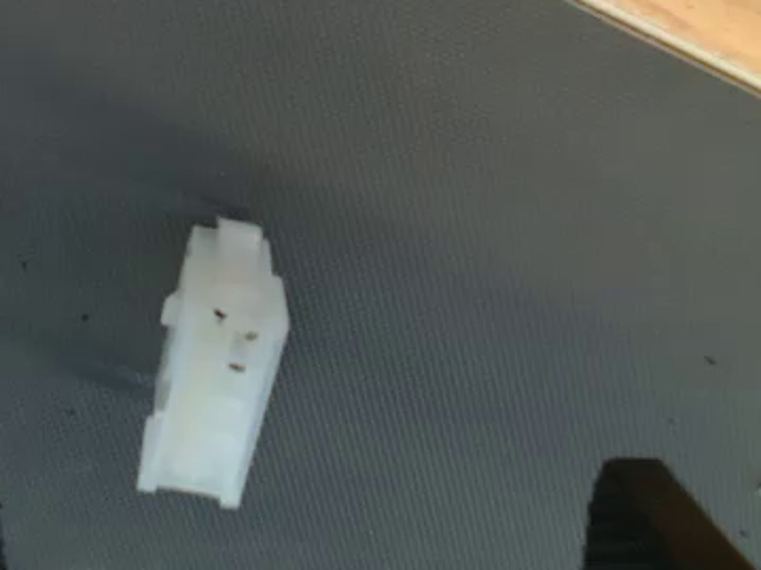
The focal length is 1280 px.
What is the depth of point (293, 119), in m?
0.15
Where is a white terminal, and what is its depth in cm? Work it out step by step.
Pixel: (219, 361)
Edges: (193, 495), (243, 224)
Apparent size = sqrt((243 - 193)^2 + (495 - 224)^2) = 276 px
Physical size ≈ 3.2 cm
Depth = focal length * physical size / apparent size = 1280 * 3.2 / 276 = 14.8 cm
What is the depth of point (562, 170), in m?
0.16
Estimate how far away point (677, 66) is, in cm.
15.4
